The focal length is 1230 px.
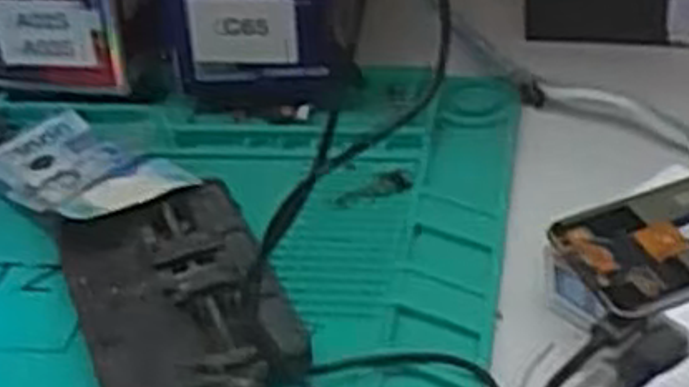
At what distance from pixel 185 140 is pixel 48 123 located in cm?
8.9

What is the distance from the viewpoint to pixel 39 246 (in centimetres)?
63.7

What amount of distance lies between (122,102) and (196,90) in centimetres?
4.4

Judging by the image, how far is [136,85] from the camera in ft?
2.463

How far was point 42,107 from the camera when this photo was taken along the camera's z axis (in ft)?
2.428

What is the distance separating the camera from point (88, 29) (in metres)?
0.710

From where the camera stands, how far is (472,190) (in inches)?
24.64

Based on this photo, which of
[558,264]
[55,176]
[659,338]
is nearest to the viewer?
[659,338]

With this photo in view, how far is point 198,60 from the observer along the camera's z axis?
71.3 centimetres

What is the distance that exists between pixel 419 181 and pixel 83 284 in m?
0.174

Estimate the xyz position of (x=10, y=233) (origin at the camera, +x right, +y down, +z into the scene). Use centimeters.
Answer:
(-17.4, 2.1, 65.6)

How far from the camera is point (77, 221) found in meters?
0.624

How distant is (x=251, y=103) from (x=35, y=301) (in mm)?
182

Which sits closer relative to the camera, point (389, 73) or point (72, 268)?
point (72, 268)

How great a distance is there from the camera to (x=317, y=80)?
27.58 inches

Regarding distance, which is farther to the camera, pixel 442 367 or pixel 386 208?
pixel 386 208

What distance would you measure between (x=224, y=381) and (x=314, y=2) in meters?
0.243

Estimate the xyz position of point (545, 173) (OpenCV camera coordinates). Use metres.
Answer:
(0.116, -0.011, 0.701)

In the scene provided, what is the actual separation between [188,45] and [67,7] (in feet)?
0.234

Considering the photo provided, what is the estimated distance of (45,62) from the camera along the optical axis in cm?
73.4

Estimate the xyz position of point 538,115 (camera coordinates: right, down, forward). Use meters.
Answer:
(0.110, -0.044, 0.689)

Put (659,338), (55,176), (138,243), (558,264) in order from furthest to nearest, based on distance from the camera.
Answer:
(55,176)
(138,243)
(558,264)
(659,338)

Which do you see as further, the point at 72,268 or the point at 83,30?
the point at 83,30
